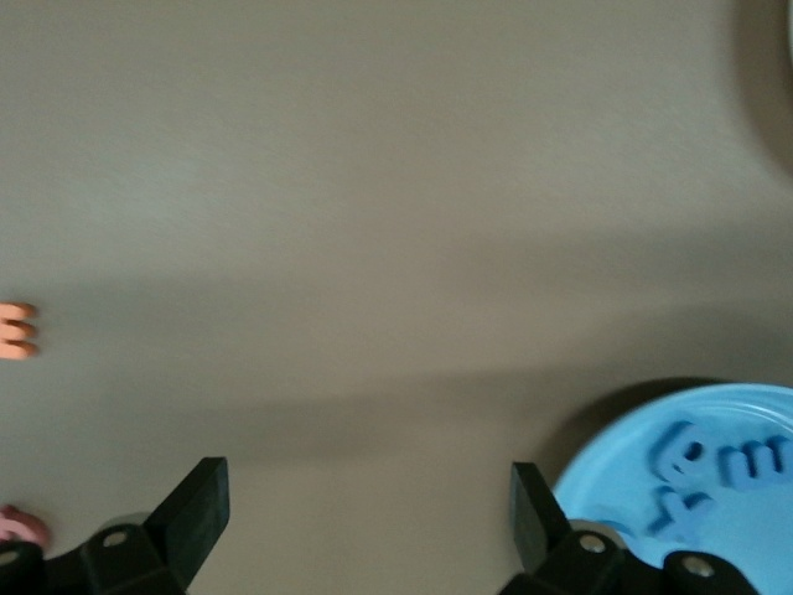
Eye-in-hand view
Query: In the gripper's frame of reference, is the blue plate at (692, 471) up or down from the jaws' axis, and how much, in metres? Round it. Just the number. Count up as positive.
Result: -0.04
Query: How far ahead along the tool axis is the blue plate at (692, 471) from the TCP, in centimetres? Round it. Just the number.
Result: 9
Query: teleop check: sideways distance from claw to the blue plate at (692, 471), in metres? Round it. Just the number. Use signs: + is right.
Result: +0.17
